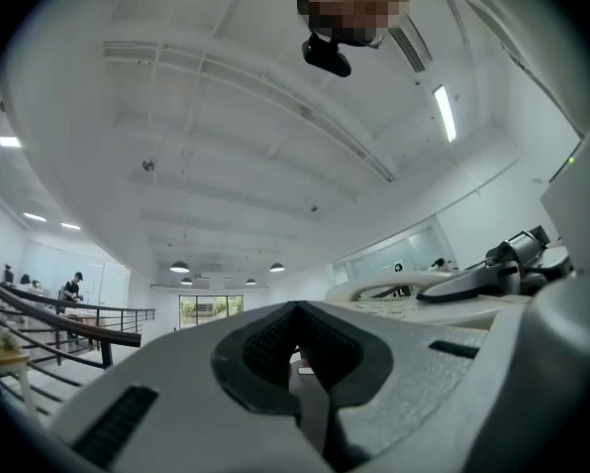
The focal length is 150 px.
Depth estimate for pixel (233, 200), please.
3528 mm
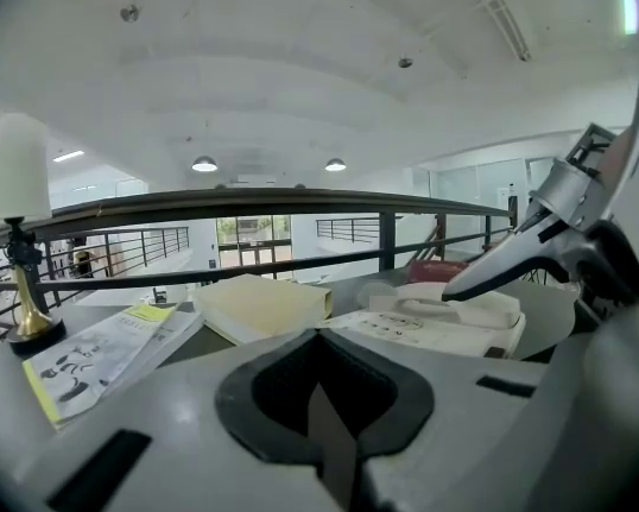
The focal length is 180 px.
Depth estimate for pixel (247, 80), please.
2283 mm
